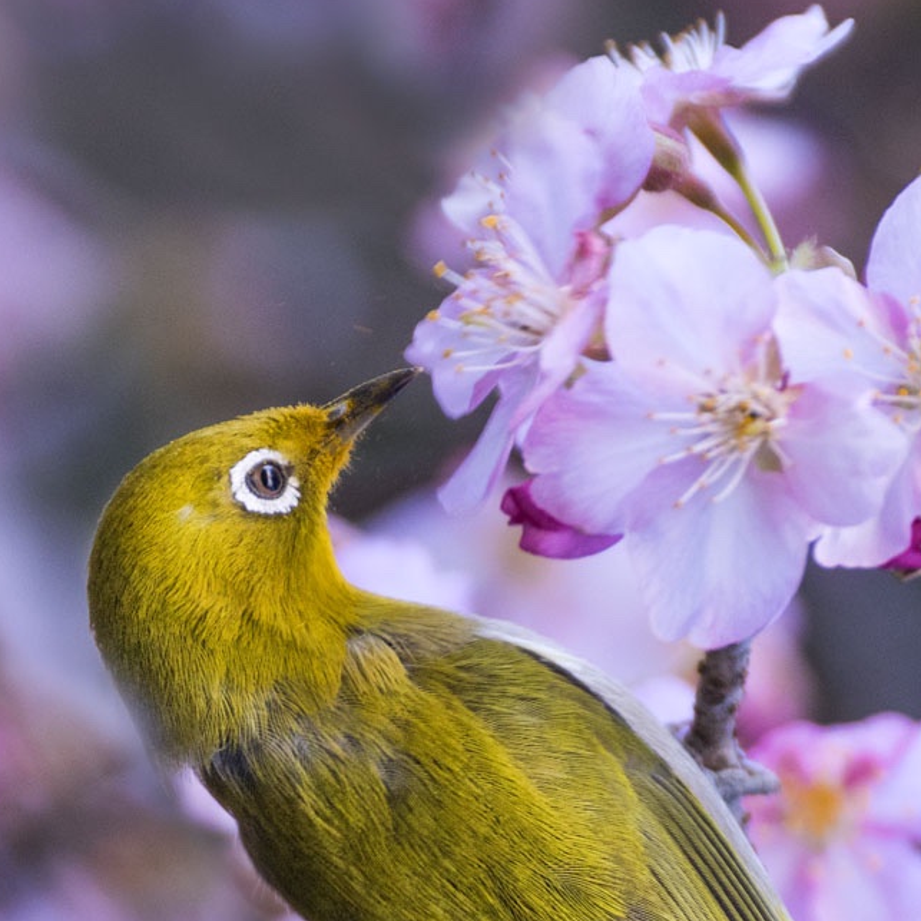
Input: From the camera, how far is the cluster of blossoms @ 815,371? Use m.
Output: ~0.20 meters.
Input: Report the depth value at the yellow-green bird @ 502,827. Use m.
Output: ~0.23 meters.
Input: How far would I have to move to get from the pink cherry blossom @ 533,259 to the yellow-green bird @ 502,827 in a straight line? Use m.
Output: ~0.05 meters.
Input: What distance is there between the cluster of blossoms @ 815,371 and the spot at 463,758? Use m.
Output: ~0.06 meters.
Input: Can you tell how far the spot at 519,782 is from the camera? Use m.
Output: ~0.23 meters.
Input: From the camera's point of view, is the pink cherry blossom @ 533,259 more than 0.5 meters away? Answer yes or no.
Output: No.
